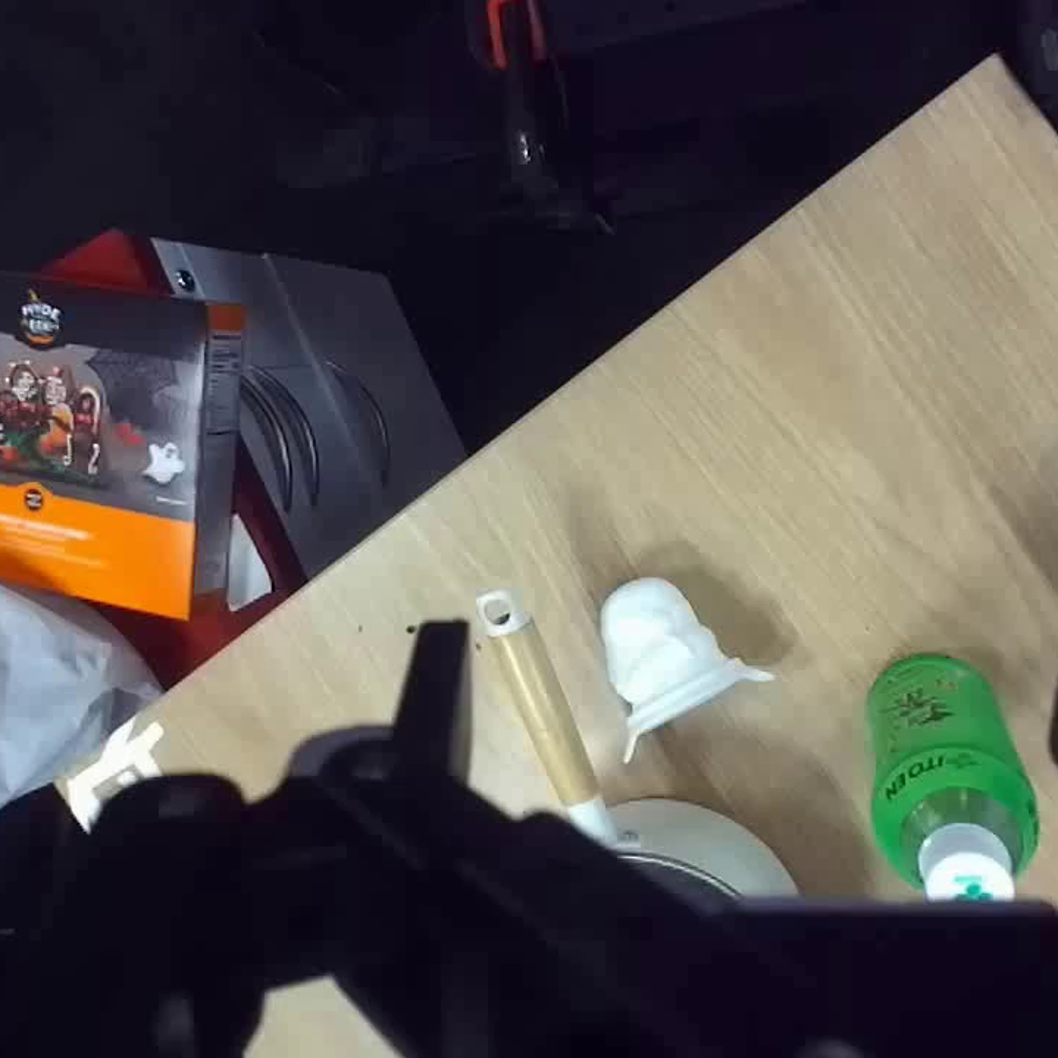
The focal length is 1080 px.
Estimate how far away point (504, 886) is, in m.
0.089
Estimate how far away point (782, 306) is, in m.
0.576
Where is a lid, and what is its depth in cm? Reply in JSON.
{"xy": [964, 864], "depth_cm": 40.1}
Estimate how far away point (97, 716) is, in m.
0.868
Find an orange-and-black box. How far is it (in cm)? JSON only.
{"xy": [37, 453], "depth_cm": 87.6}
